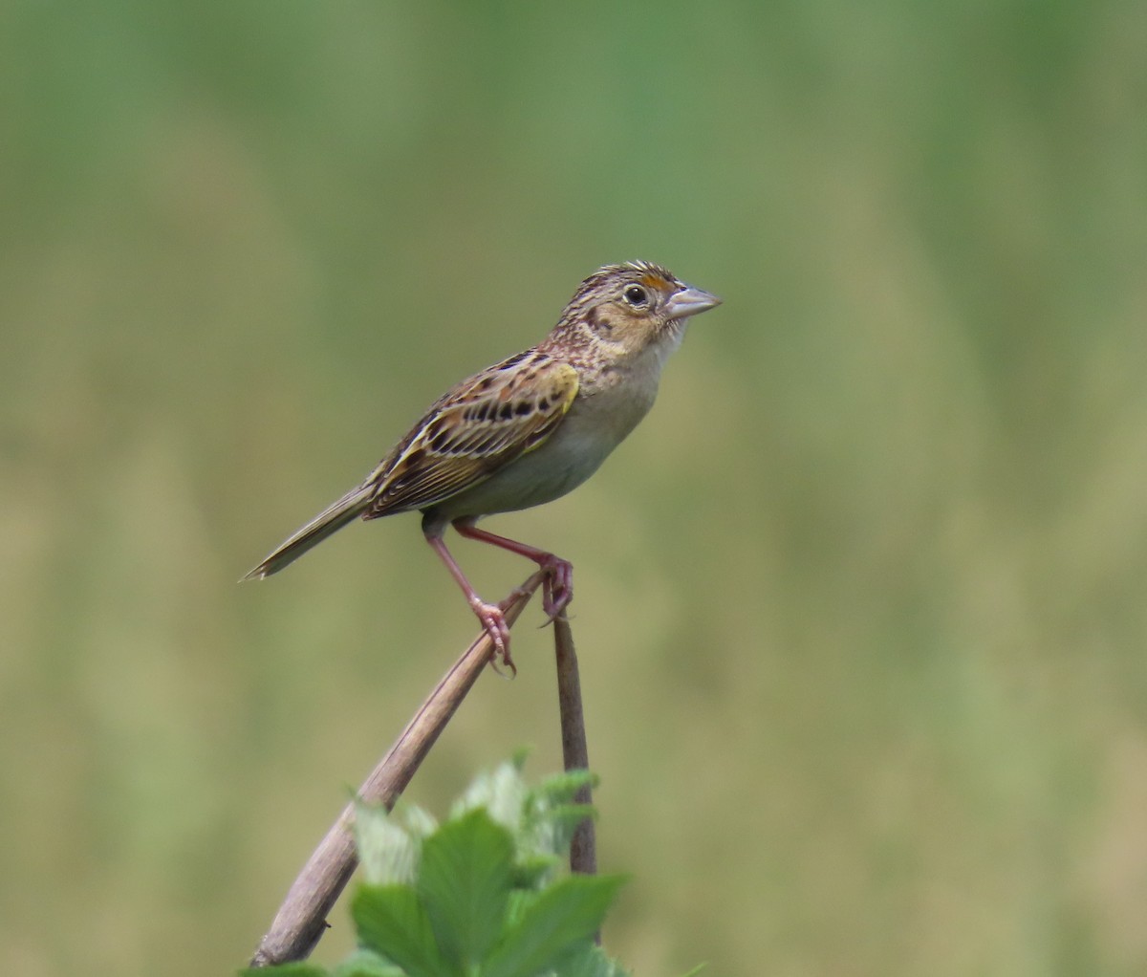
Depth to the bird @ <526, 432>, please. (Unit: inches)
17.5
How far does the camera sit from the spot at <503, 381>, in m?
0.463
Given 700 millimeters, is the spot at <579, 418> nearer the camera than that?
yes
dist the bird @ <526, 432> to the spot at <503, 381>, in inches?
0.9
